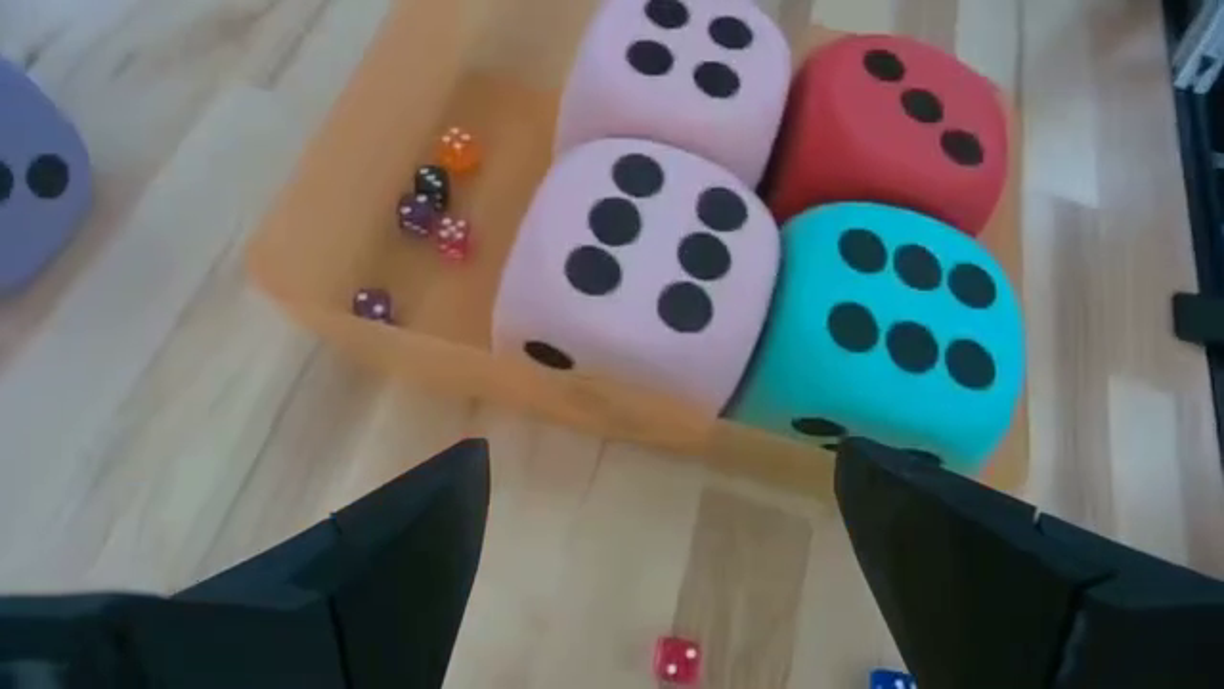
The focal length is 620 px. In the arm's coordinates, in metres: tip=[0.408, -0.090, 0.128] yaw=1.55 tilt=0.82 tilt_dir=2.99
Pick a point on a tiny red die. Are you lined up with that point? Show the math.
Tiny red die: pixel (677, 651)
Going straight down, the gripper lands at: (596, 562)
Offset right in the image ~ 0.027 m
Offset up in the image ~ -0.029 m
Image right, in the arm's axes = (cos(yaw), sin(yaw)) = (cos(1.55), sin(1.55)) = (0.021, 1.000)
Image up, in the arm's axes = (-sin(yaw), cos(yaw)) = (-1.000, 0.021)
Move = offset right * image right + offset up * image up = 0.027 * (0.021, 1.000) + (-0.029) * (-1.000, 0.021) = (0.030, 0.026) m
Goal = tip + move = (0.408, -0.090) + (0.030, 0.026) = (0.438, -0.064) m
Length of the move = sqrt(0.030**2 + 0.026**2) = 0.040 m
Lined up (within 0.02 m)? 0.040 >= 0.02, so no
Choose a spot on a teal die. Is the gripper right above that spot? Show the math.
Teal die: pixel (890, 351)
Going straight down, the gripper lands at: (596, 562)
Offset right in the image ~ 0.080 m
Offset up in the image ~ 0.052 m
Image right, in the arm's axes = (cos(yaw), sin(yaw)) = (cos(1.55), sin(1.55)) = (0.021, 1.000)
Image up, in the arm's axes = (-sin(yaw), cos(yaw)) = (-1.000, 0.021)
Move = offset right * image right + offset up * image up = 0.080 * (0.021, 1.000) + 0.052 * (-1.000, 0.021) = (-0.050, 0.081) m
Goal = tip + move = (0.408, -0.090) + (-0.050, 0.081) = (0.358, -0.009) m
Length of the move = sqrt((-0.050)**2 + 0.081**2) = 0.095 m
Lined up (within 0.02 m)? 0.095 >= 0.02, so no
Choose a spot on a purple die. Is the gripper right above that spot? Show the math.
Purple die: pixel (44, 159)
Going straight down, the gripper lands at: (596, 562)
Offset right in the image ~ -0.212 m
Offset up in the image ~ 0.134 m
Image right, in the arm's axes = (cos(yaw), sin(yaw)) = (cos(1.55), sin(1.55)) = (0.021, 1.000)
Image up, in the arm's axes = (-sin(yaw), cos(yaw)) = (-1.000, 0.021)
Move = offset right * image right + offset up * image up = -0.212 * (0.021, 1.000) + 0.134 * (-1.000, 0.021) = (-0.138, -0.209) m
Goal = tip + move = (0.408, -0.090) + (-0.138, -0.209) = (0.270, -0.299) m
Length of the move = sqrt((-0.138)**2 + (-0.209)**2) = 0.250 m
Lined up (within 0.02 m)? 0.250 >= 0.02, so no
